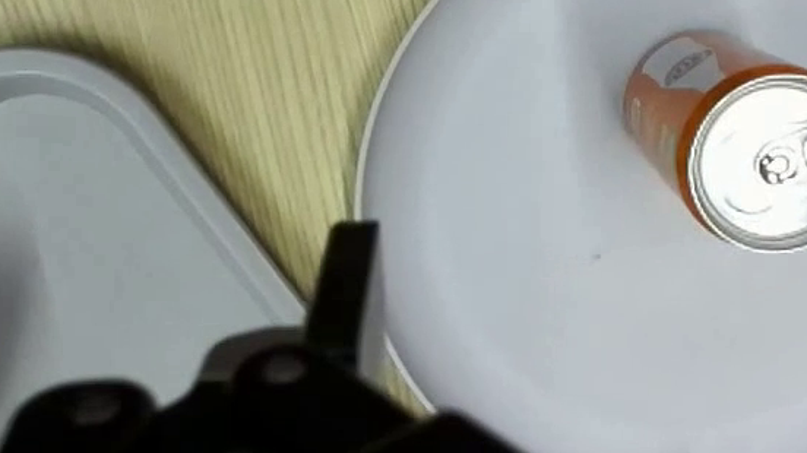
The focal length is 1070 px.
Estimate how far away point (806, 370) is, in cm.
44.3
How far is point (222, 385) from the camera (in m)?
0.115
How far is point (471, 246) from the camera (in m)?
0.425
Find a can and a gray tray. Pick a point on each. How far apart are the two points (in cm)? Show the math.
Can: at (749, 132), depth ≈ 30.9 cm
Gray tray: at (15, 202), depth ≈ 41.3 cm
Offset across the image ≈ 25.8 cm
Depth offset = 41.3 − 30.9 = 10.4 cm
Straight-line distance = √(offset across the image² + depth offset²) = √(25.8² + 10.4²) = 27.8 cm
